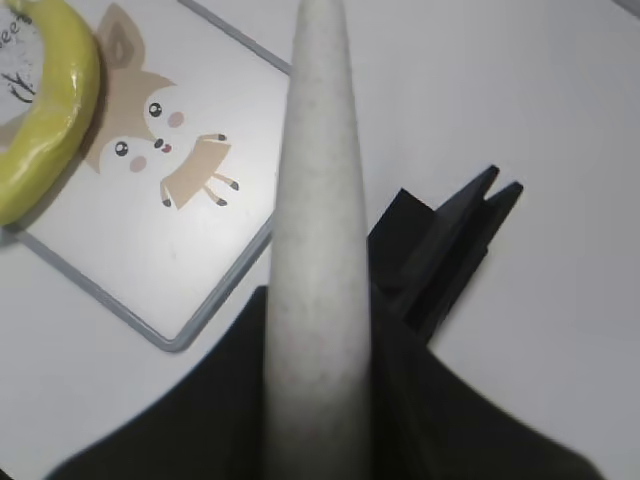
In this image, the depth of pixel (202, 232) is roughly 35.2 centimetres.
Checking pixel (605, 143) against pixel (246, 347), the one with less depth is pixel (246, 347).
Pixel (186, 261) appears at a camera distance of 34.8 centimetres.
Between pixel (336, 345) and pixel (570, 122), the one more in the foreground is pixel (336, 345).
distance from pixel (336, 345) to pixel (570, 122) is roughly 36.0 centimetres
